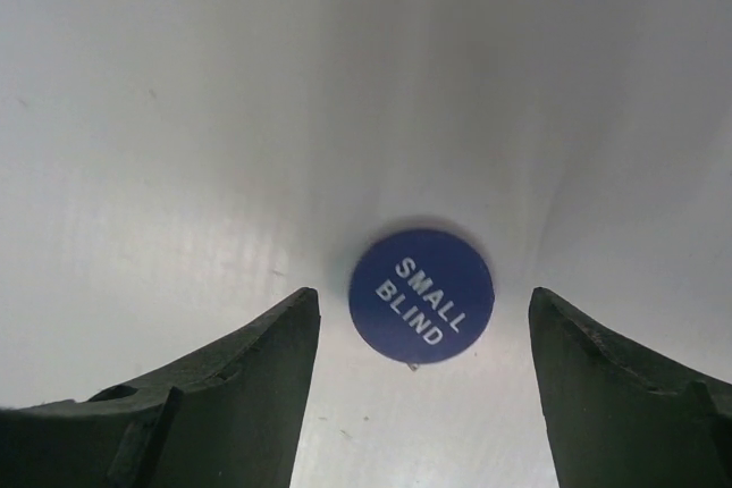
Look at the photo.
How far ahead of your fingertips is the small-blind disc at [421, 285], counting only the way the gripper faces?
About 0.007 m along the axis.
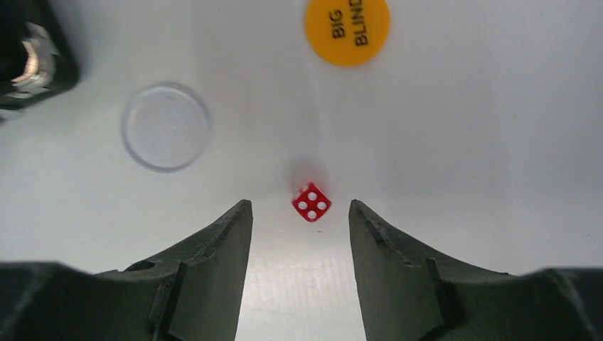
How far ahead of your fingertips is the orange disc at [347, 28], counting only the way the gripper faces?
About 0.092 m along the axis.
